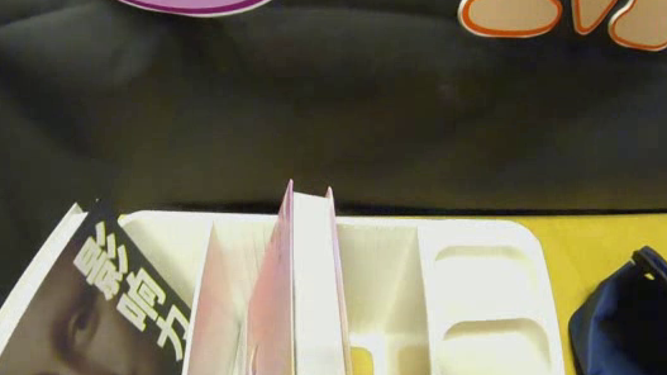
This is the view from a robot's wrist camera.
Question: I'd like to know which is nearer the camera: the dark cover at x=93, y=323 or the white bookshelf at x=479, y=311.
Answer: The dark cover.

Question: I'd like to know which is nearer the camera: the spot at pixel x=506, y=148 or the spot at pixel x=572, y=65.
Answer: The spot at pixel x=572, y=65.

Question: I'd like to know which is nearer the camera: the spot at pixel x=471, y=142 or the pink book at x=295, y=323.
Answer: The pink book at x=295, y=323.

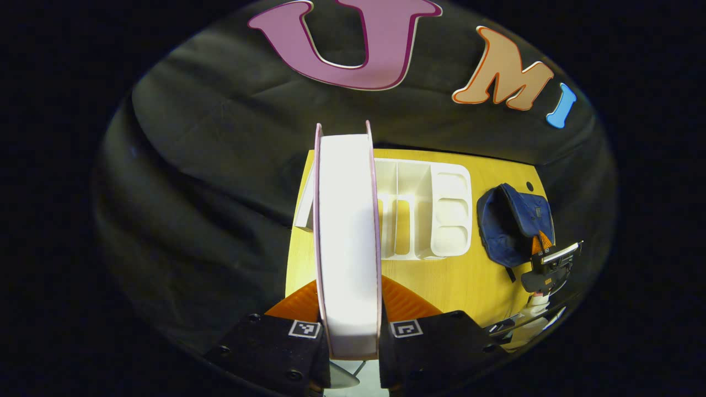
Question: I'd like to know which is nearer the camera: the thick book at x=347, y=231 or the yellow wooden table at x=458, y=281.
Answer: The thick book.

Question: I'd like to know which is nearer the camera: the white bookshelf at x=427, y=209 or the spot at pixel x=291, y=310.
Answer: The spot at pixel x=291, y=310.

Question: I'd like to know which is nearer the camera: the spot at pixel x=301, y=116 or the spot at pixel x=267, y=167.
Answer: The spot at pixel x=301, y=116.

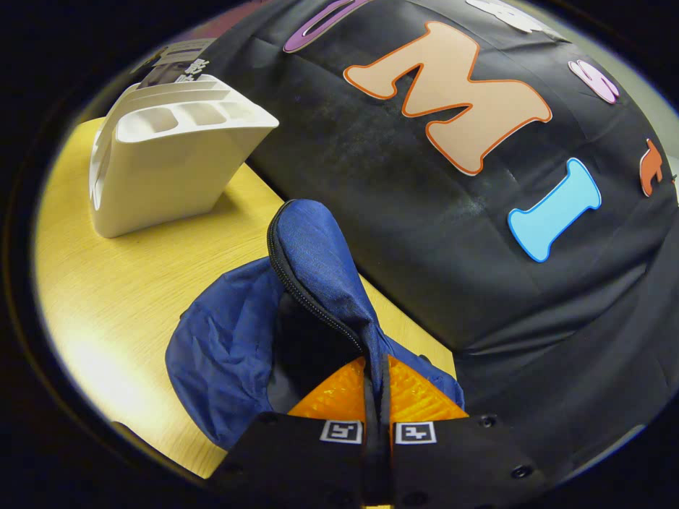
Question: I'd like to know which is nearer the camera: the spot at pixel x=319, y=411 or the spot at pixel x=194, y=224.
Answer: The spot at pixel x=319, y=411.

Question: I'd like to know which is nearer the camera: the spot at pixel x=518, y=293 or the spot at pixel x=562, y=246.
Answer: The spot at pixel x=562, y=246.

Question: I'd like to know which is nearer the camera: the spot at pixel x=236, y=157 or the spot at pixel x=505, y=276.
Answer: The spot at pixel x=236, y=157.

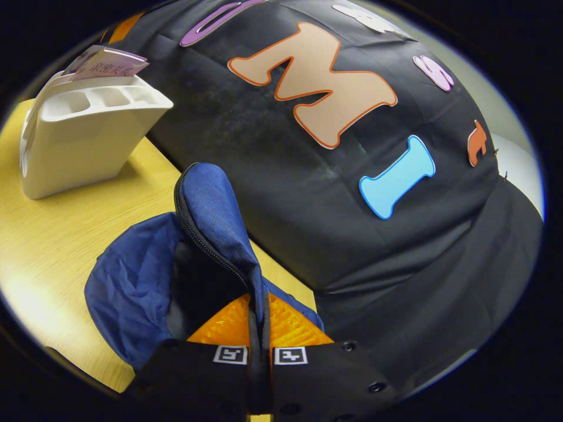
Question: I'd like to know which is nearer the camera: the spot at pixel x=312, y=328 or the spot at pixel x=197, y=128.
Answer: The spot at pixel x=312, y=328.

Question: I'd like to know which is nearer the camera: the spot at pixel x=213, y=131 or the spot at pixel x=336, y=291.
Answer: The spot at pixel x=213, y=131.

Question: I'd like to know which is nearer the camera: the spot at pixel x=352, y=279 or the spot at pixel x=358, y=160.
Answer: The spot at pixel x=358, y=160.

